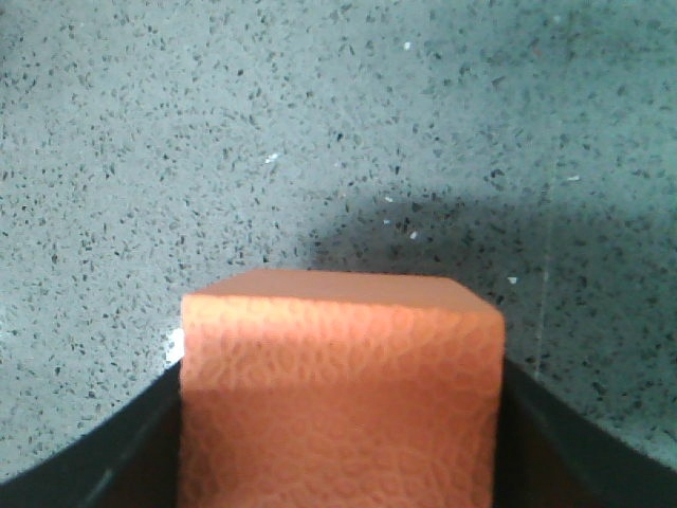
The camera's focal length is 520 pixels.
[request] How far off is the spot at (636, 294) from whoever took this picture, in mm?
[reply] Depth: 165 millimetres.
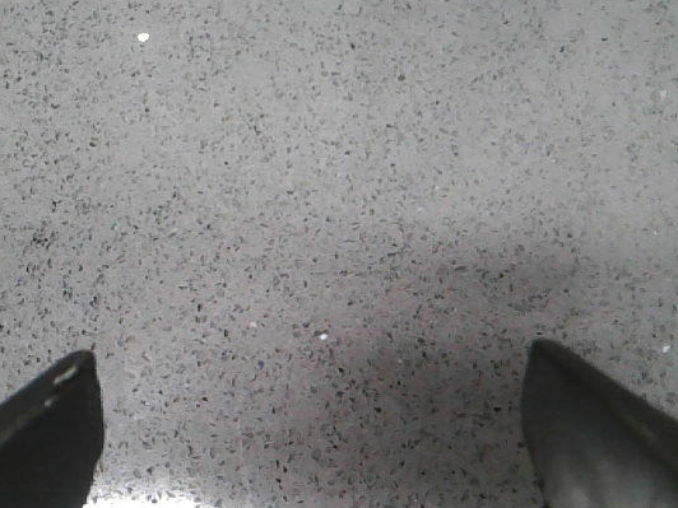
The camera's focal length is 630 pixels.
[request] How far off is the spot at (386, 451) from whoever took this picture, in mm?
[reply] Depth: 243 millimetres.
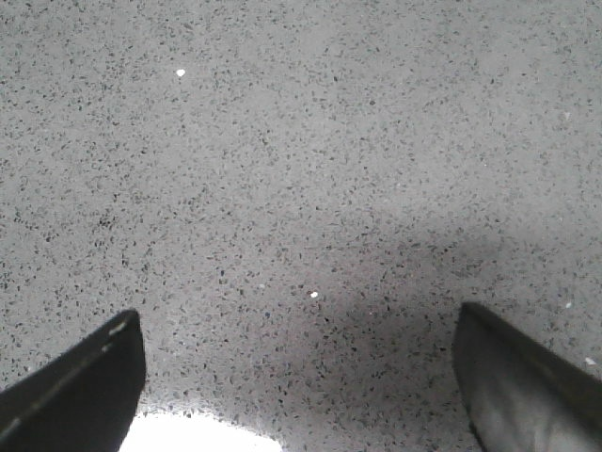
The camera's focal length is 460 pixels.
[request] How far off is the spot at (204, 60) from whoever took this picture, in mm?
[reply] Depth: 290 millimetres.
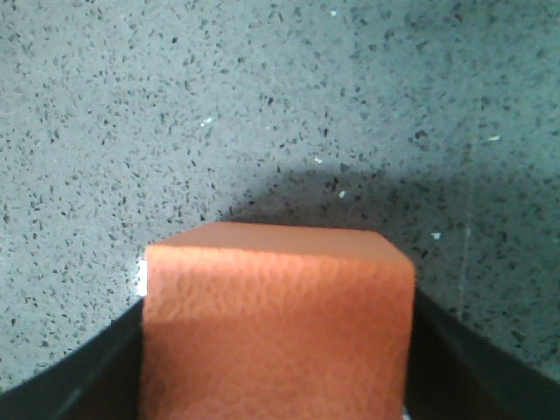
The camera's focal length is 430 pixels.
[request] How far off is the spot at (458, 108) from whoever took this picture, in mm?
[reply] Depth: 146 millimetres.
